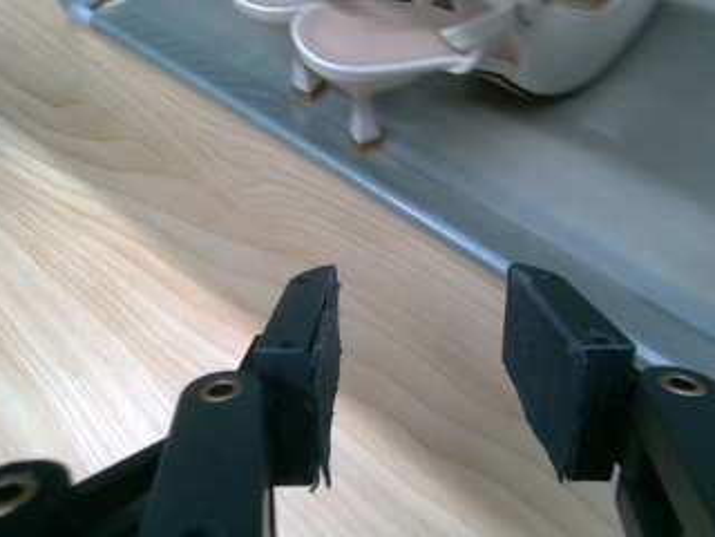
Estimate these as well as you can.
(1) the depth at the sandals at x=414, y=39, in cm?
Solution: 20.7 cm
(2) the depth at the point at x=97, y=159, in cm?
Solution: 29.4 cm
(3) what depth is the point at x=646, y=343 at
(Unit: cm)
Solution: 19.6 cm
(4) From where the camera is, is the point at x=99, y=305 the more distant one compared to the point at x=186, y=59? Reply YES or NO.
Solution: NO
